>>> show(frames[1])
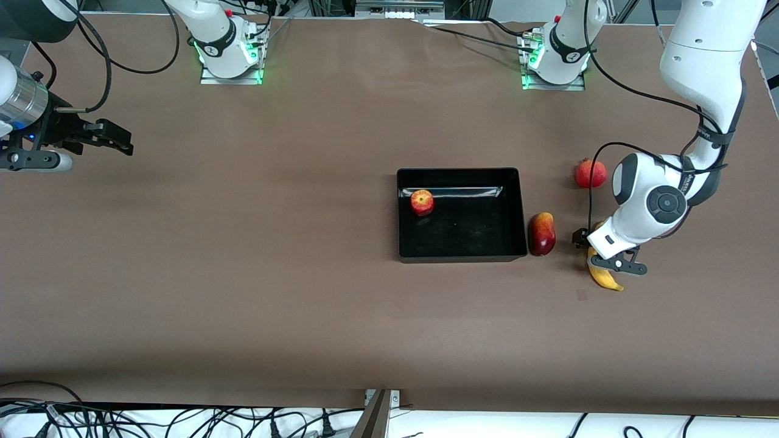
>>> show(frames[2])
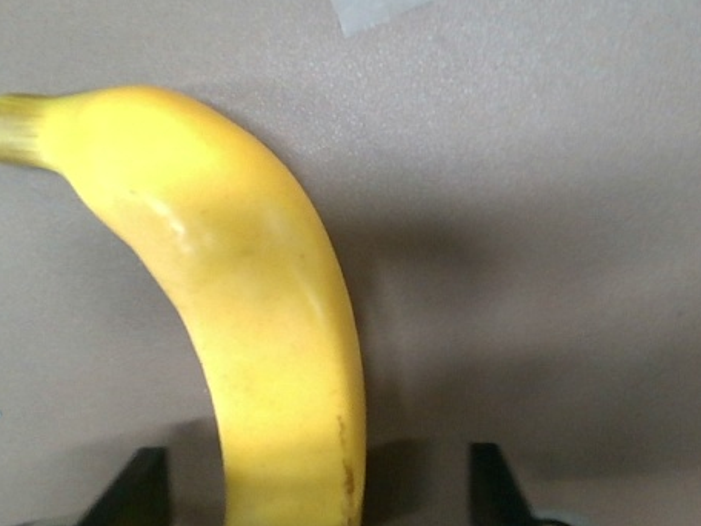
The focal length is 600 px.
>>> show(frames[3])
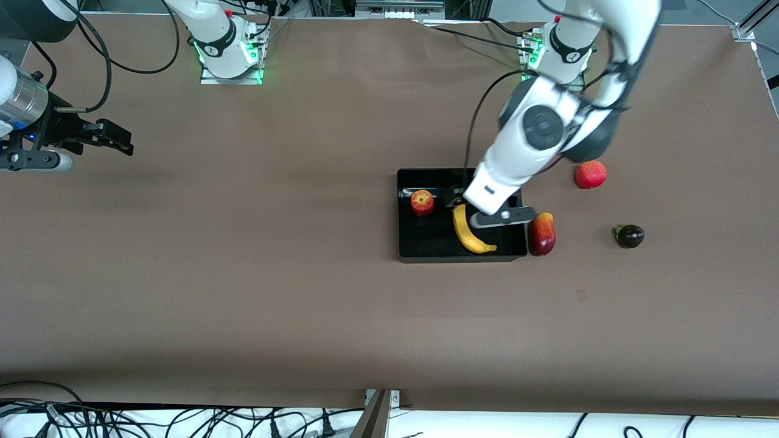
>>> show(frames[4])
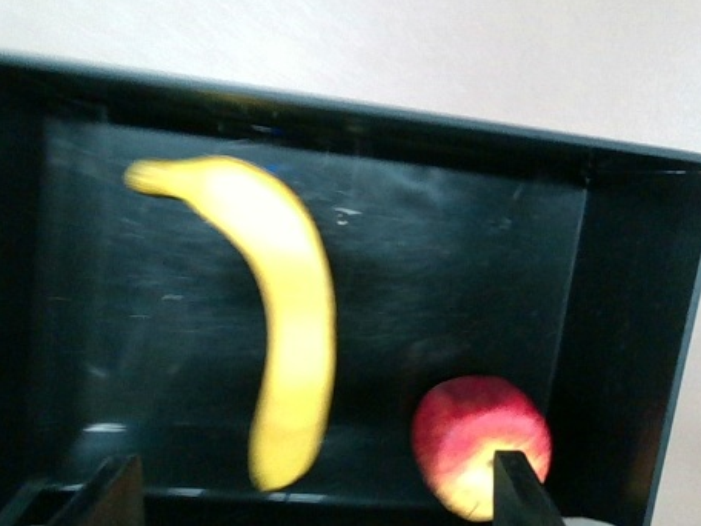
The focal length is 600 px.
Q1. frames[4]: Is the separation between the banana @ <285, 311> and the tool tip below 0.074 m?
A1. nope

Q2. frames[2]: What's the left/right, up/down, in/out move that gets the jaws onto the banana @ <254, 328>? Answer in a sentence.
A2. Travel 0.011 m left, 0.047 m up and 0.036 m back.

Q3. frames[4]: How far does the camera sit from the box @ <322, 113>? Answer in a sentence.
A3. I'd estimate 0.249 m.

